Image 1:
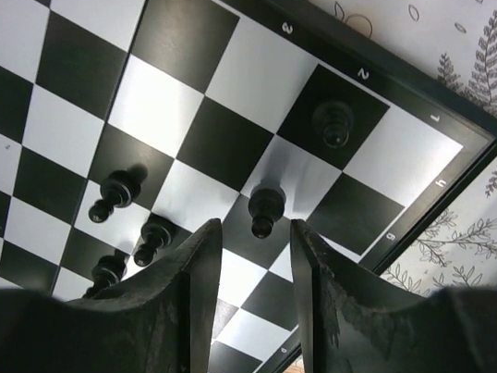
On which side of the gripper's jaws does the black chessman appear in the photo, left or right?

left

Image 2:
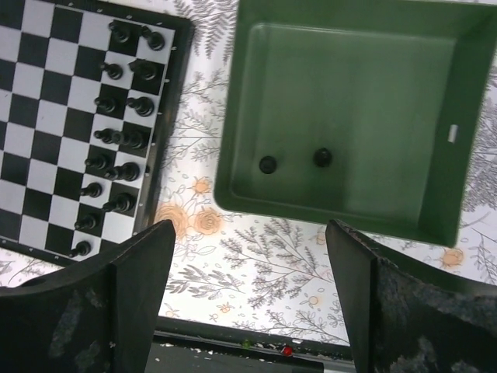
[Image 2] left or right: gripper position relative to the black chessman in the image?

right

